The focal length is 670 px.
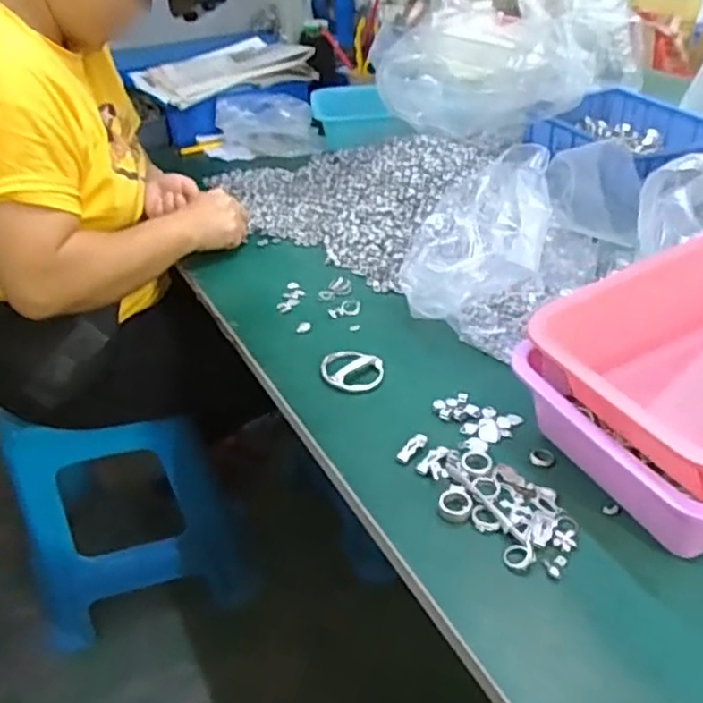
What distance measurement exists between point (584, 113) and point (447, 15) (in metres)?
0.469

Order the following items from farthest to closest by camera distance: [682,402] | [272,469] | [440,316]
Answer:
[272,469] > [440,316] > [682,402]

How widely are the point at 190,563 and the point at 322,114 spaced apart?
0.842 metres

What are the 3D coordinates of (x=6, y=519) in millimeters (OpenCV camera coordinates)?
(-758, 369, 1465)

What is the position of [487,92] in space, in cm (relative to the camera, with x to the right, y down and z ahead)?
(22.2, -42.2, 110.6)

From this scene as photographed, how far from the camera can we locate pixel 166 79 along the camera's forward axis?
129.0 centimetres

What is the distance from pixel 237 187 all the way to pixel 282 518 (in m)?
0.607

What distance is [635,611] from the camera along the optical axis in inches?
17.56

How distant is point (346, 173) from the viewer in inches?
41.71

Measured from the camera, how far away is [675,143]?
1.071 metres

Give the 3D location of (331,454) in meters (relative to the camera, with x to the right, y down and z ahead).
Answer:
(-0.017, 0.089, 0.572)

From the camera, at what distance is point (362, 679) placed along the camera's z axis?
1191mm

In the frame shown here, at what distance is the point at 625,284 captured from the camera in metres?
0.577

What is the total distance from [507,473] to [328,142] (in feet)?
2.656

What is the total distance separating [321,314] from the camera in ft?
2.521

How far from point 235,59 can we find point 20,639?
1.179 metres

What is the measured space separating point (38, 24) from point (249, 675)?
105.5 centimetres

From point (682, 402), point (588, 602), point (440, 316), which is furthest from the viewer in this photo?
point (440, 316)

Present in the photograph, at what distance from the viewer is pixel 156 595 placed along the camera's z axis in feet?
3.912

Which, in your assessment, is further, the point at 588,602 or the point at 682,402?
the point at 682,402

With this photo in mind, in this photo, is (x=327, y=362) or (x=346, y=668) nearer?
(x=327, y=362)

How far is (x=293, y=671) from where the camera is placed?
1.192 meters

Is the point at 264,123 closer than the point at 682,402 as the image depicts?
No
